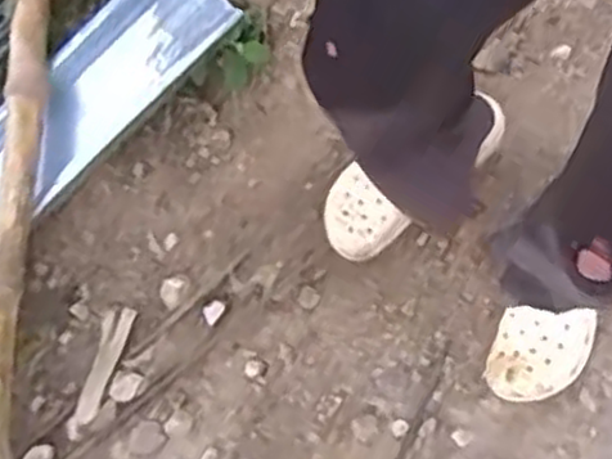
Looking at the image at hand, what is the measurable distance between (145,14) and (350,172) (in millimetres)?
382

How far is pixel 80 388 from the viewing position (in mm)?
1260

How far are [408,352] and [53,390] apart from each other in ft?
1.57

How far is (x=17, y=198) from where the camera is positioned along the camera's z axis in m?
1.19

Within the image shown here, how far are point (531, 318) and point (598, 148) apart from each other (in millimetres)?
448

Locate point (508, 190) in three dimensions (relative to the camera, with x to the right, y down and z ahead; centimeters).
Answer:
(26.8, -5.1, 118.0)

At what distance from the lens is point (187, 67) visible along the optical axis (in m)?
1.26

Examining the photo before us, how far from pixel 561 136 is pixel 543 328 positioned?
262 millimetres

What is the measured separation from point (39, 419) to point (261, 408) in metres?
0.30

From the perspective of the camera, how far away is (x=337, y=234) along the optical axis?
112.8 centimetres

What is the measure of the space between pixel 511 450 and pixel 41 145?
714 mm

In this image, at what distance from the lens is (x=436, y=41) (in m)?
0.68

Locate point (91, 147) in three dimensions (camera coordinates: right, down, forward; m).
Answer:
(-0.292, -0.113, 1.245)

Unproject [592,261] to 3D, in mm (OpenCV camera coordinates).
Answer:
(212, 24, 661)

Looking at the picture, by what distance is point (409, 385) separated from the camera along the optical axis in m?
1.17

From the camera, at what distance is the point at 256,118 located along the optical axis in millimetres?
1267

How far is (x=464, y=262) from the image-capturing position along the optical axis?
1174 millimetres

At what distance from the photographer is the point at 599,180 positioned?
2.142ft
